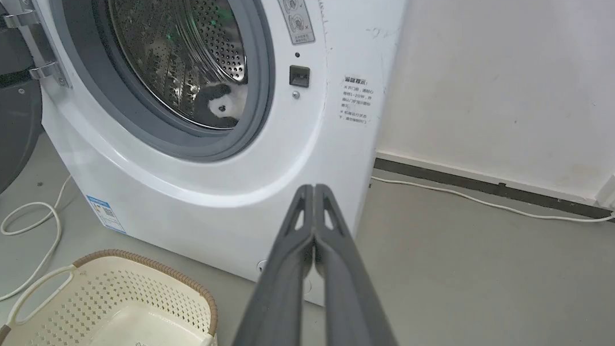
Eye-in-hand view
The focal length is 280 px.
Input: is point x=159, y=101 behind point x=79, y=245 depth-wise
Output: No
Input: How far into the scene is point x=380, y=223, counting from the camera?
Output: 0.781 metres
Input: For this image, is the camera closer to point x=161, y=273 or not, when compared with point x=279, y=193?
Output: No
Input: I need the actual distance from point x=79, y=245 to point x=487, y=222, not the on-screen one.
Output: 1.098 metres
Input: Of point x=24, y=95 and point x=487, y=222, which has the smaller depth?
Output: Point x=24, y=95
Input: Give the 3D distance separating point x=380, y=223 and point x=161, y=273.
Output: 0.550 metres
